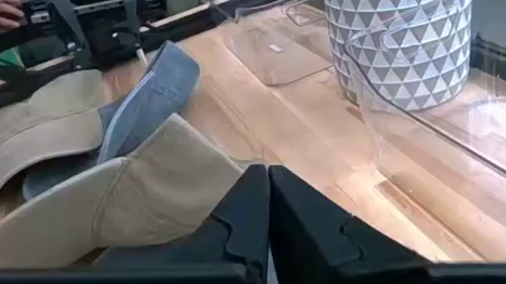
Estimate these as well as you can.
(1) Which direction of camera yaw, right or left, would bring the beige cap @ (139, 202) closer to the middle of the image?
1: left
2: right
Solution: 1
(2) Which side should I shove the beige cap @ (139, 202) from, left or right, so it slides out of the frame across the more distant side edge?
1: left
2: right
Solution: 1
